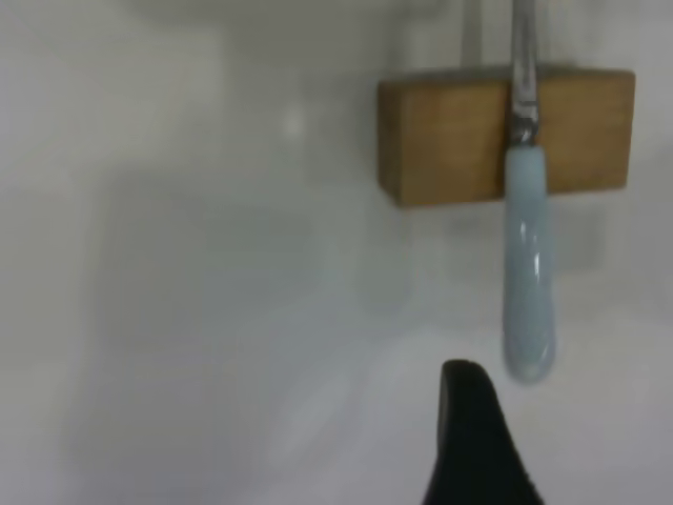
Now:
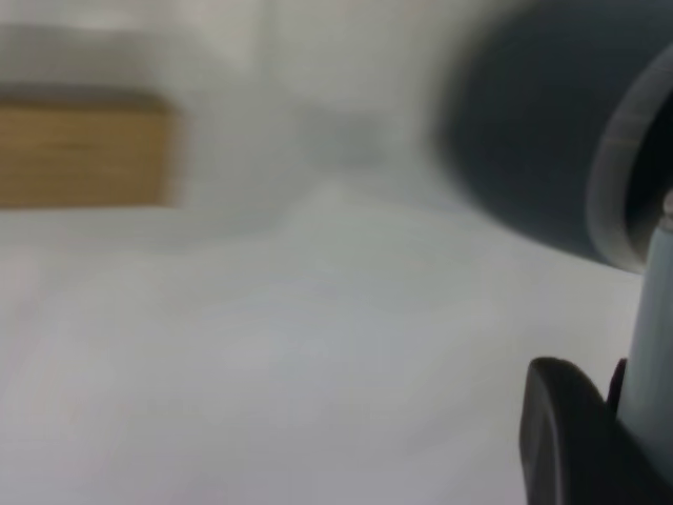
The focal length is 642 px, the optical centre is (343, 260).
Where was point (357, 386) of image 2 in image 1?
out of view
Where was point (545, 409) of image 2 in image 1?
on the gripper
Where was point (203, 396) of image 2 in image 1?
[563, 399]
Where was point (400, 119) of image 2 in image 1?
out of view
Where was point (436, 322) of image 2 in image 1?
out of view
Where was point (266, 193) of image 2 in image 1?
[655, 165]
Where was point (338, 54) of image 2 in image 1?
out of view
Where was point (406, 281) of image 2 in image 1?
out of view
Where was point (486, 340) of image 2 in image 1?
out of view
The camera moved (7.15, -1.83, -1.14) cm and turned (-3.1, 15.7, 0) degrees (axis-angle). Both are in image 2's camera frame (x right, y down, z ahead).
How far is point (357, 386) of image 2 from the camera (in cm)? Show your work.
Match in image 1: out of view, so can't triangulate
Depth ≈ 29.9 cm
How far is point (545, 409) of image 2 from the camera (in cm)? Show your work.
Match in image 1: it moves with the camera, so can't triangulate
Depth ≈ 10.9 cm
